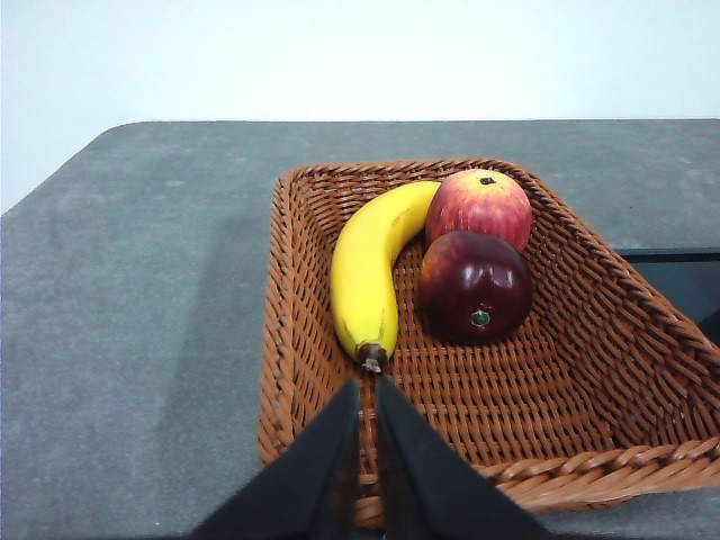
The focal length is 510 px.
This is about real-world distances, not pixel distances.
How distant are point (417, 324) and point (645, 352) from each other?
0.12 meters

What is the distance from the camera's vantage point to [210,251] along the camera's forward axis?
0.41m

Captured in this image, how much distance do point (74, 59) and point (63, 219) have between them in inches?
12.30

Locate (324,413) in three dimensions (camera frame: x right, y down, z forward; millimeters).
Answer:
(-9, 29, 102)

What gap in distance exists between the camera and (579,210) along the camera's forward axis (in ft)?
1.58

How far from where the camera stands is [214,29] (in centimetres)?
63.8

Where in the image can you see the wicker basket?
(596, 338)

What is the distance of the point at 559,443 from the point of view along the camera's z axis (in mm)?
243

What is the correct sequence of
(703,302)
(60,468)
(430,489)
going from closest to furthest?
(430,489), (60,468), (703,302)

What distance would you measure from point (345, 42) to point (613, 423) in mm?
571

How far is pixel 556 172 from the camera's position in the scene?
0.56 metres

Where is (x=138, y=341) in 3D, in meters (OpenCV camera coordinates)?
(-0.140, 0.043, 0.312)

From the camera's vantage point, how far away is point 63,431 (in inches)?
10.02

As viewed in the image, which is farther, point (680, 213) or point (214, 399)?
point (680, 213)

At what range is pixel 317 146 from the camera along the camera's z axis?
0.62 metres

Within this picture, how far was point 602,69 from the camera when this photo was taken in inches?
27.75

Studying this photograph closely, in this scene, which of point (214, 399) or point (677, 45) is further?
point (677, 45)

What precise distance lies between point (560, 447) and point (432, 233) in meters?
0.15
